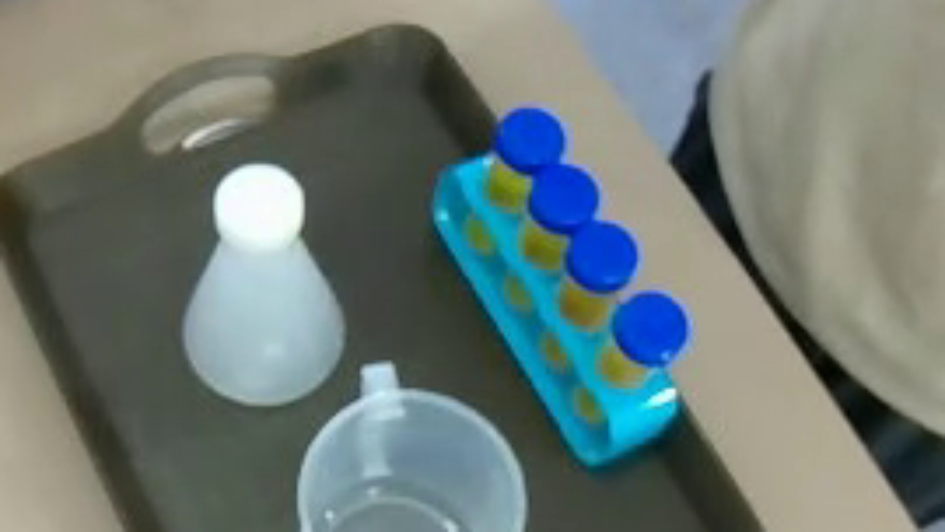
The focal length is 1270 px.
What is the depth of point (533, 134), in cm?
60.8
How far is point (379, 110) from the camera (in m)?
0.743
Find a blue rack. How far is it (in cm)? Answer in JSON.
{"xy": [509, 281], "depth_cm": 66.0}
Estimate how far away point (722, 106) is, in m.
0.780
